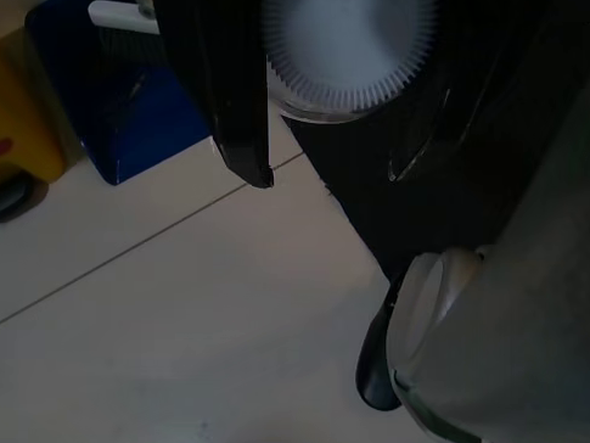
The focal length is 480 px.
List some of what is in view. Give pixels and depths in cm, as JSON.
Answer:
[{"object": "ribbed-cap bottle", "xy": [348, 24], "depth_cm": 7.8}]

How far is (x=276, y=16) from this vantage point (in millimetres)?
77

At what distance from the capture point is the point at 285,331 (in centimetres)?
62.2

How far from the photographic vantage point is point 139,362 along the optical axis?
2.068ft

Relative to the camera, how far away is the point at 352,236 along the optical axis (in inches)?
25.96

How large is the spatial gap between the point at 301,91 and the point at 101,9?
682 mm

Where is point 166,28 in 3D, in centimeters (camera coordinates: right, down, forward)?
(-1.9, -2.8, 7.0)

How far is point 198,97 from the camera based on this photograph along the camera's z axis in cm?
7.9

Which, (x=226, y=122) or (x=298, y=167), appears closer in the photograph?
(x=226, y=122)

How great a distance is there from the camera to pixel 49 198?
0.73 metres

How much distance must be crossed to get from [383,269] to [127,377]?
368 millimetres

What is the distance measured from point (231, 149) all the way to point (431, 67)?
0.04 metres

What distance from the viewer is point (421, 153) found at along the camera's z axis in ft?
0.31

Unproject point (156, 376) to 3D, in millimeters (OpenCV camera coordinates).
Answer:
(-182, 204, 623)

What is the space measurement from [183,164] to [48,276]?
0.25m

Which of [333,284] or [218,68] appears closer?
[218,68]

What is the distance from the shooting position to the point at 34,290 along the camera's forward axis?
0.68m

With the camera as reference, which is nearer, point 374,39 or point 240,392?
point 374,39
